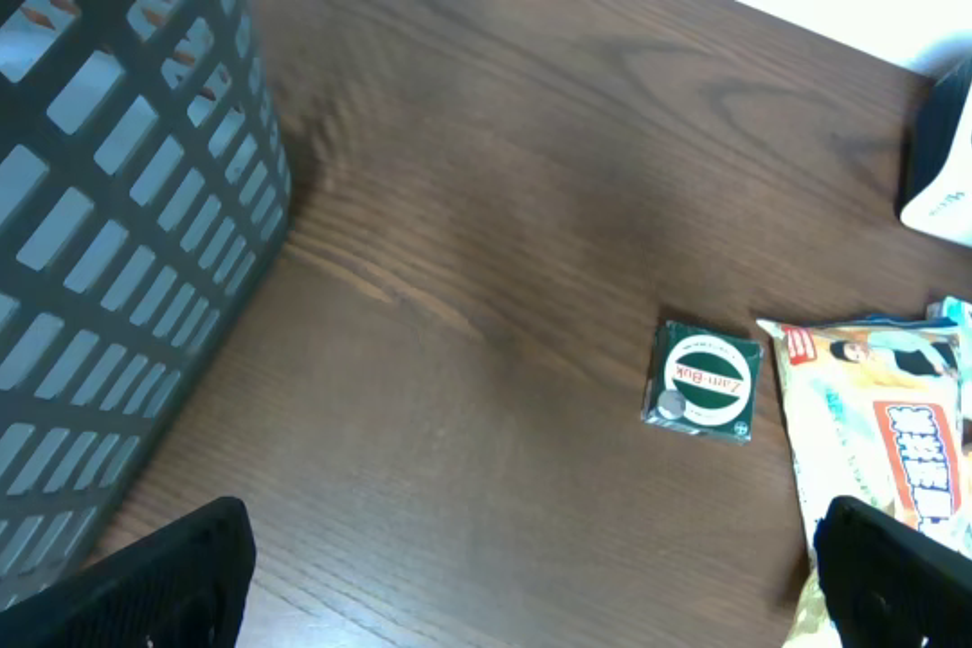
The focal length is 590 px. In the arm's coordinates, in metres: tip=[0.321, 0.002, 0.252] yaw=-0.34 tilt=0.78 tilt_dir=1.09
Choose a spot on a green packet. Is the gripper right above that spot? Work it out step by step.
Green packet: pixel (702, 371)
Spot straight below the gripper: (463, 519)
Gap right in the picture ≈ 0.140 m
Gap up in the picture ≈ 0.088 m
Picture right, in the arm's axes = (cos(yaw), sin(yaw)) = (cos(-0.34), sin(-0.34)) = (0.943, -0.333)
Picture up, in the arm's axes = (-sin(yaw), cos(yaw)) = (0.333, 0.943)
Move = gap right × picture right + gap up × picture up = 0.140 × (0.943, -0.333) + 0.088 × (0.333, 0.943) = (0.161, 0.036) m
New position = tip + move = (0.321, 0.002) + (0.161, 0.036) = (0.482, 0.038) m
Distance to move = √(0.161² + 0.036²) = 0.165 m
Lined up (within 0.02 m)? 0.165 ≥ 0.02, so no
